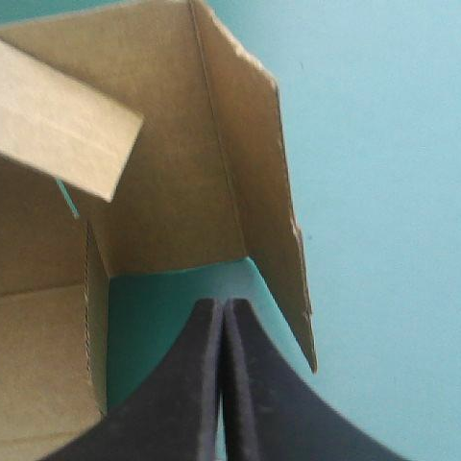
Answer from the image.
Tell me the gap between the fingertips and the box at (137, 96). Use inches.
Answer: 6.6
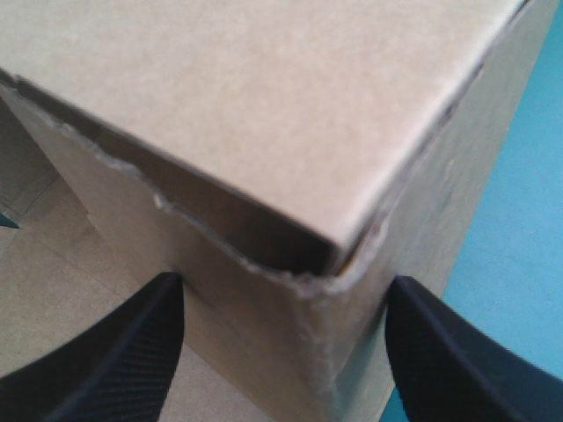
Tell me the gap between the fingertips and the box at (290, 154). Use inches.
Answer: 2.3
